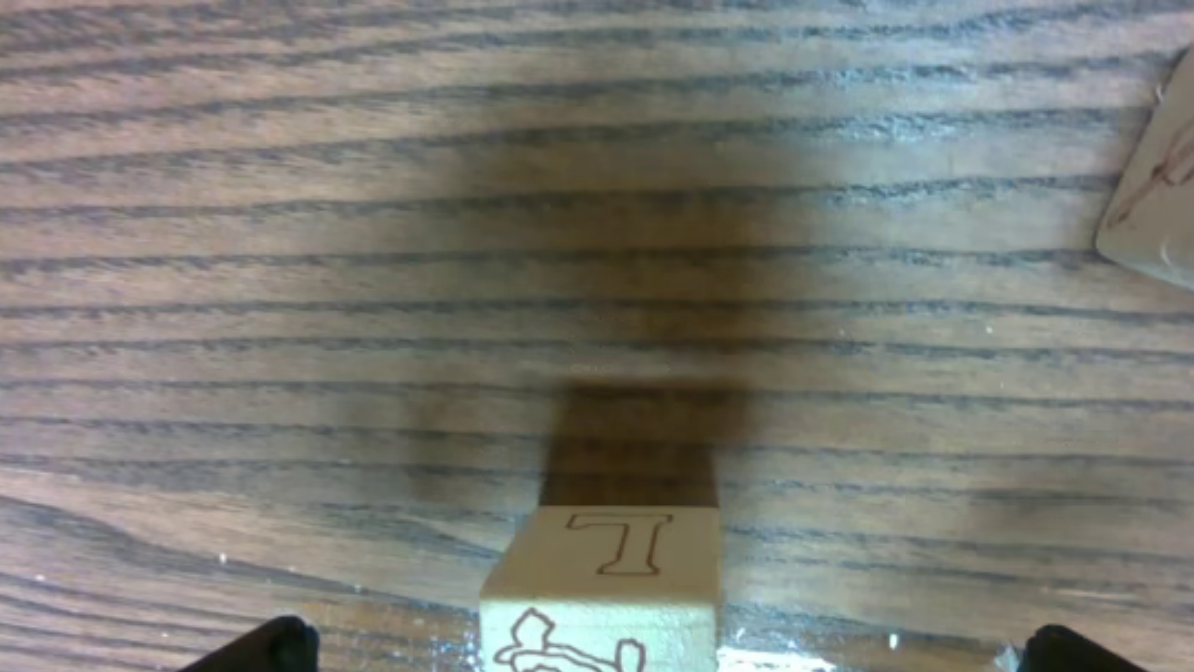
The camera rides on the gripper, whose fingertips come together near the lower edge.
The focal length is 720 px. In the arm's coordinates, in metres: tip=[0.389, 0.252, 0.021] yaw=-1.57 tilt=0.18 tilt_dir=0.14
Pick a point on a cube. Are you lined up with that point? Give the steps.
Cube: pixel (600, 595)
Going straight down, the gripper lands at: (684, 660)
Error right in the picture ≈ -0.009 m
Error up in the picture ≈ 0.015 m
Picture right, in the arm's axes = (cos(yaw), sin(yaw)) = (cos(-1.57), sin(-1.57)) = (0.001, -1.000)
Picture up, in the arm's axes = (-sin(yaw), cos(yaw)) = (1.000, 0.001)
Move = error right · picture right + error up · picture up = -0.009 · (0.001, -1.000) + 0.015 · (1.000, 0.001) = (0.015, 0.009) m
Goal = tip + move = (0.389, 0.252) + (0.015, 0.009) = (0.404, 0.261) m
Length of the move = √(0.015² + 0.009²) = 0.017 m
Lined up (within 0.02 m)? 0.017 < 0.02, so yes
